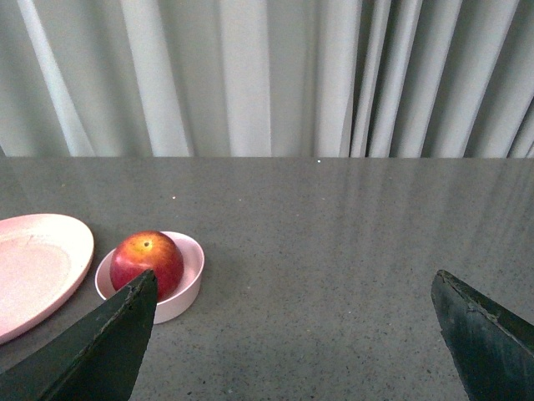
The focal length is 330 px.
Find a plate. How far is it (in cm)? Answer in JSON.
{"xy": [45, 248], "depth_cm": 46.8}
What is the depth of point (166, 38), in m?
0.615
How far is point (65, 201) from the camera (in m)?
0.584
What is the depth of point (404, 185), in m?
0.635
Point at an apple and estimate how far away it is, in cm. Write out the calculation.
Pixel: (147, 250)
Opposite edges: (113, 254), (182, 272)
Span in the image = sqrt((182 - 113)^2 + (272 - 254)^2) = 71 px
Actual span: about 7.6 cm
Distance from the camera = focal length * actual span / span in the image = 330 * 7.6 / 71 = 35.3 cm
